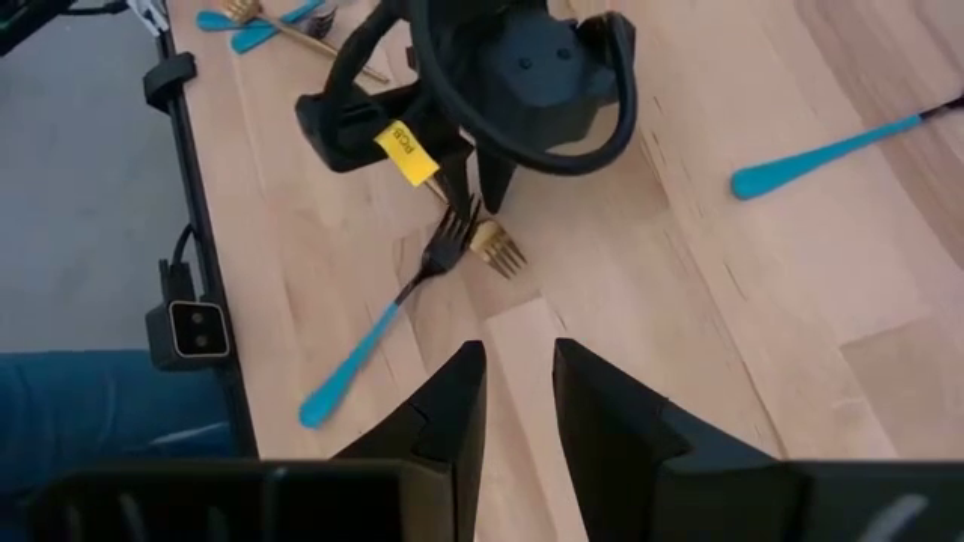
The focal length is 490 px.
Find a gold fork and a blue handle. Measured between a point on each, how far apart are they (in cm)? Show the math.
Gold fork: pixel (493, 246), depth: about 32.7 cm
Blue handle: pixel (320, 405), depth: about 34.7 cm
Gap in the image plane: about 16.7 cm
Depth gap = 34.7 - 32.7 = 2.0 cm
Distance = sqrt(gap in the image plane^2 + depth gap^2) = sqrt(16.7^2 + 2.0^2) = 16.8 cm
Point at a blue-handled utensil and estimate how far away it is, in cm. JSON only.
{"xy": [446, 247], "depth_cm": 33.3}
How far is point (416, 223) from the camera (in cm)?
34.9
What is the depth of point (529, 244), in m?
0.320
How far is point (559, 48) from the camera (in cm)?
20.5
